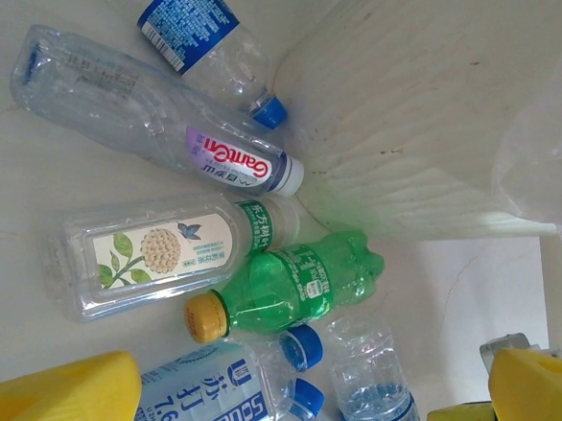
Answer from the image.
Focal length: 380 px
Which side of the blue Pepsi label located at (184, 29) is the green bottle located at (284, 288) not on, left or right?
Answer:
left
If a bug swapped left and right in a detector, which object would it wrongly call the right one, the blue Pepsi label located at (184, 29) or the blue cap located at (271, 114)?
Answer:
the blue Pepsi label
